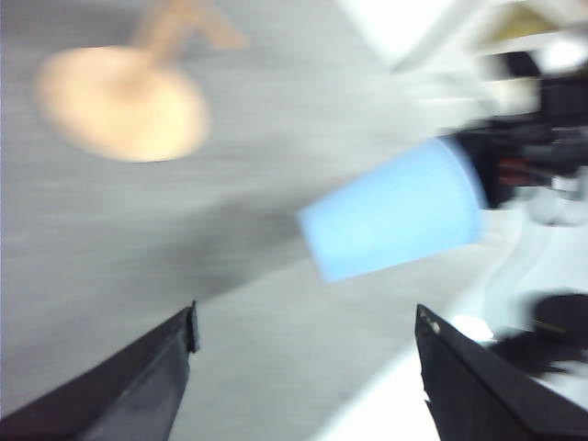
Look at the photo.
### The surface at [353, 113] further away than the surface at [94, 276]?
yes

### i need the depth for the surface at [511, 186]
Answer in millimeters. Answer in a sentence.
Seen from the camera, the surface at [511, 186] lies at a depth of 336 millimetres.

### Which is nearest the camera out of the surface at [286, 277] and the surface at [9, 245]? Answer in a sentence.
Measured from the camera, the closer of the surface at [286, 277] and the surface at [9, 245] is the surface at [9, 245].

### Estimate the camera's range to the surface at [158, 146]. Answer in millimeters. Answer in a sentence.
The distance from the camera to the surface at [158, 146] comes out to 433 millimetres.

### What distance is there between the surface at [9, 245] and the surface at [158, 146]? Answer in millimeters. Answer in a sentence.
The estimated distance from the surface at [158, 146] to the surface at [9, 245] is 168 millimetres.

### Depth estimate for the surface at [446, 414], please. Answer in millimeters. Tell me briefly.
The surface at [446, 414] sits 104 millimetres from the camera.

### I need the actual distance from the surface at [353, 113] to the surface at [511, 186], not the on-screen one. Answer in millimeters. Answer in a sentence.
The surface at [353, 113] and the surface at [511, 186] are 457 millimetres apart.

